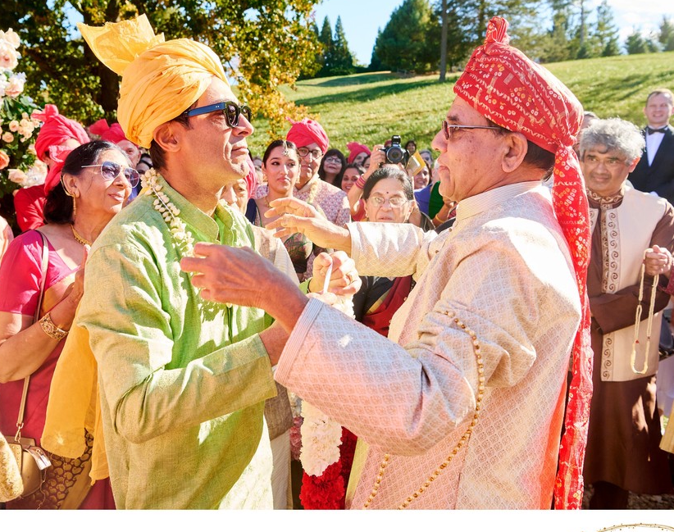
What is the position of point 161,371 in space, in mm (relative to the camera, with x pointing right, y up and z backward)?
(-435, -262, -1528)

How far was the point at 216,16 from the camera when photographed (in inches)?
146

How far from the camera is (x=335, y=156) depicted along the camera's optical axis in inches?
280

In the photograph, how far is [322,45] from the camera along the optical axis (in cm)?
317

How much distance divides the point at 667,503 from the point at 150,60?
12.9ft

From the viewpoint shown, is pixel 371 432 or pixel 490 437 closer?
pixel 371 432

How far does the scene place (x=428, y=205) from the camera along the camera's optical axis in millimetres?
5596

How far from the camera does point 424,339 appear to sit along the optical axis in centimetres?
143

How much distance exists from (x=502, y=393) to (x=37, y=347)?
6.16 feet

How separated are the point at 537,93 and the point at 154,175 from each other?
1119mm

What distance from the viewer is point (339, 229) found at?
2.37m

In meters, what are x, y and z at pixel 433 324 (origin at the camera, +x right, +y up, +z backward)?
(0.22, -0.13, -1.43)

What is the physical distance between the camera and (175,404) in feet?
4.86

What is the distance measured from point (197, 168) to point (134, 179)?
4.10 feet

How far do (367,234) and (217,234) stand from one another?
25.3 inches

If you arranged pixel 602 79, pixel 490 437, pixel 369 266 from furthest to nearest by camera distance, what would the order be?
pixel 602 79 → pixel 369 266 → pixel 490 437

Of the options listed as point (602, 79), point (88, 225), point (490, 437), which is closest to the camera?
point (490, 437)

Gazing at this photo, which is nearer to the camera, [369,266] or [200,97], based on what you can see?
[200,97]

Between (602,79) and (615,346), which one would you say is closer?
(615,346)

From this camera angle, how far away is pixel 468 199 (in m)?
1.76

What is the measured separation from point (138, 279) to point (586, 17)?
9.08 feet

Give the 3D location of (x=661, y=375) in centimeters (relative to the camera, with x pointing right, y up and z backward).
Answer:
(262, -89, -521)

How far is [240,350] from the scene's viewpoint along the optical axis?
5.07ft
